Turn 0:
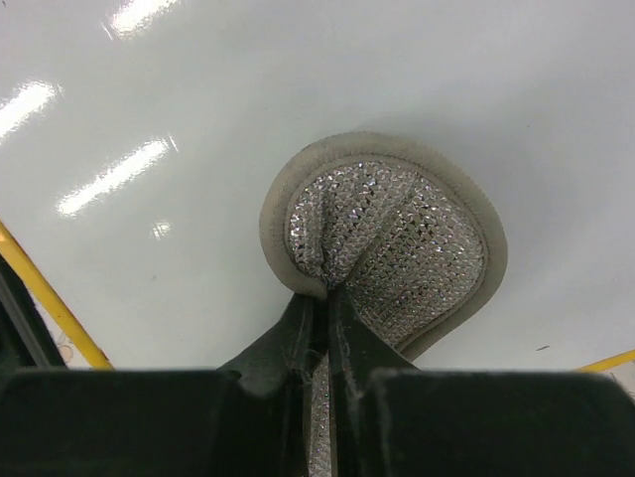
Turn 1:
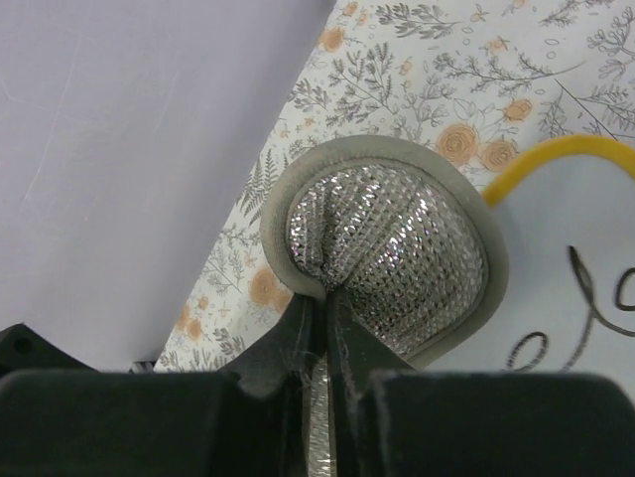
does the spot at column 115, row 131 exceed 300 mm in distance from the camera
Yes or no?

Yes

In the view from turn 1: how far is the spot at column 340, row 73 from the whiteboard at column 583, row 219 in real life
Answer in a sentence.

From the whiteboard at column 583, row 219 to the spot at column 340, row 73 it is 393 mm.

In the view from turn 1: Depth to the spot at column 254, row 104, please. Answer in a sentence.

Judging by eye, the spot at column 254, row 104 is 573 mm from the camera.

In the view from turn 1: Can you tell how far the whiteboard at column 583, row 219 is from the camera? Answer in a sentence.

The depth of the whiteboard at column 583, row 219 is 139 mm.

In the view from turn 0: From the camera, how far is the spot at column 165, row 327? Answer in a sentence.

Measured from the camera, the spot at column 165, row 327 is 154 mm away.

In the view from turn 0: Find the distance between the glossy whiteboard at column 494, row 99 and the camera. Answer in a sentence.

The z-distance from the camera to the glossy whiteboard at column 494, row 99 is 131 mm.

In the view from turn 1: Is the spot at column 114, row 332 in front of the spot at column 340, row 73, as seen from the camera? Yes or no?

No

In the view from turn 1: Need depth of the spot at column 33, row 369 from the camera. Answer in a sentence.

Seen from the camera, the spot at column 33, row 369 lies at a depth of 179 mm.

